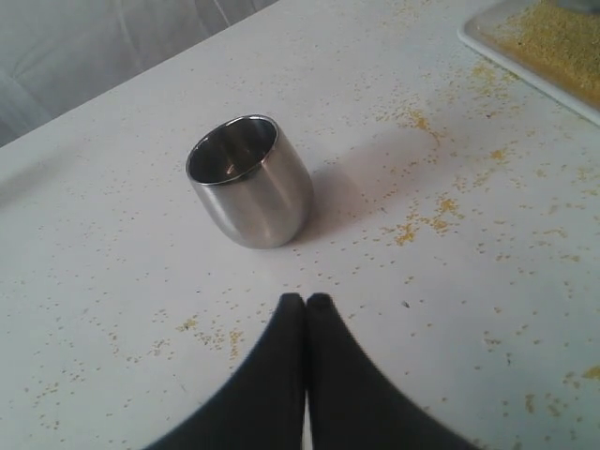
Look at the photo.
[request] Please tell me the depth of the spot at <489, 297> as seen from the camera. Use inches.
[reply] 9.7 inches
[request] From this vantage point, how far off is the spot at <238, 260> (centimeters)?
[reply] 33.5 centimeters
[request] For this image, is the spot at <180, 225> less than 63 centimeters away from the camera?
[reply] yes
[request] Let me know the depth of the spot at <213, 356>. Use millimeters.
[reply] 285 millimeters
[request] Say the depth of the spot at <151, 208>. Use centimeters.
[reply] 42.5 centimeters
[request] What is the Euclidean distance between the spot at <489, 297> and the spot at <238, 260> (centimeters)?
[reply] 17.0 centimeters
